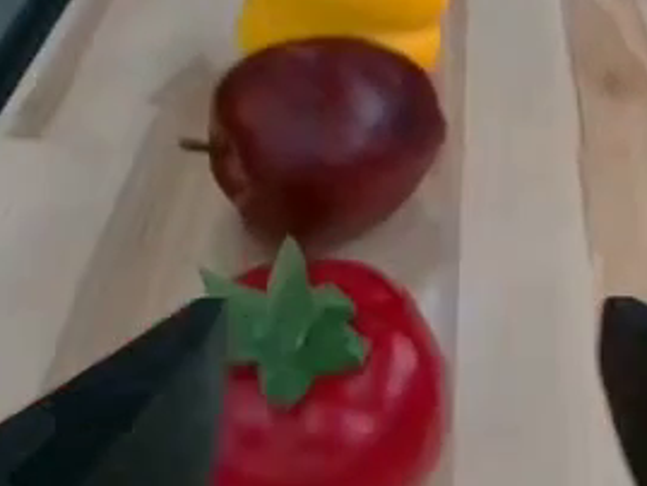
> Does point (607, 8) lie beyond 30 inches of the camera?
No
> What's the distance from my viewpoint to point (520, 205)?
279 millimeters
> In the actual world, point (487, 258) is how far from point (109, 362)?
196 millimeters
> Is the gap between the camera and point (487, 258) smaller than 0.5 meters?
Yes
